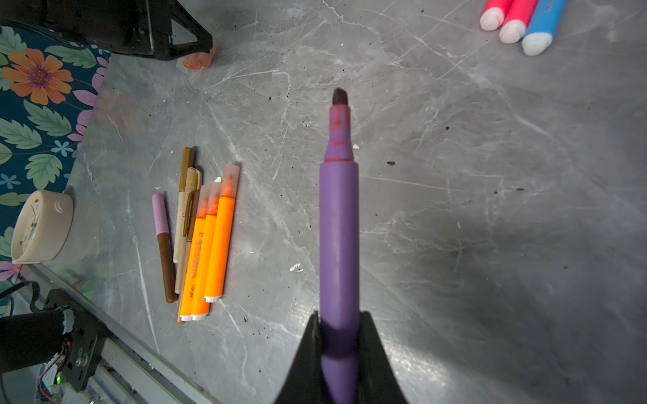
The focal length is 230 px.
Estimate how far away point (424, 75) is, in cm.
18.6
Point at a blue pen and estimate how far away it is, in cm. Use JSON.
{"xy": [537, 35], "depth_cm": 14.4}
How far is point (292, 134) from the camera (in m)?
0.23
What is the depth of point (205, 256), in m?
0.23
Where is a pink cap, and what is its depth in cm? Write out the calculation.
Pixel: (158, 198)
Opposite edges: (157, 193), (162, 233)
Size in the image = √((162 − 157)² + (233 − 193)²) = 40 px
Actual size ≈ 5.4 cm
Distance from the camera = focal length × actual size / size in the image = 230 × 5.4 / 40 = 31.1 cm
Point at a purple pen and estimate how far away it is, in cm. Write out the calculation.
Pixel: (338, 170)
Opposite edges: (320, 246), (359, 245)
Size in the image = √((359 − 320)² + (246 − 245)²) = 39 px
Actual size ≈ 1.3 cm
Distance from the camera = focal length × actual size / size in the image = 230 × 1.3 / 39 = 7.7 cm
